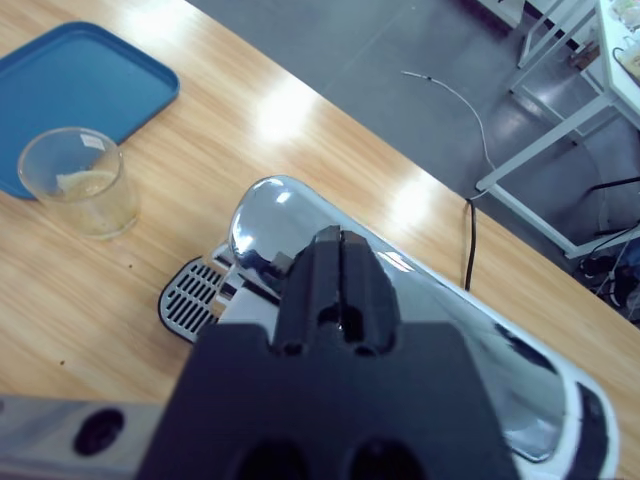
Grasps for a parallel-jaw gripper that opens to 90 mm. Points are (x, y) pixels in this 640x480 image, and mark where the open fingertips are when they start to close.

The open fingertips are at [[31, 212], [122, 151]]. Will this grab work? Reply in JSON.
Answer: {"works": true}

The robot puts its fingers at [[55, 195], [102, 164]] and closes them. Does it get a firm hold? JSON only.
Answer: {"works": false, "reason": "too_narrow"}

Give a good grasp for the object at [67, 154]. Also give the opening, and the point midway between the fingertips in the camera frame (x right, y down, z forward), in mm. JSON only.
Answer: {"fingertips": [[24, 205], [137, 165]], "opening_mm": 90, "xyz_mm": [-210, -61, 253]}

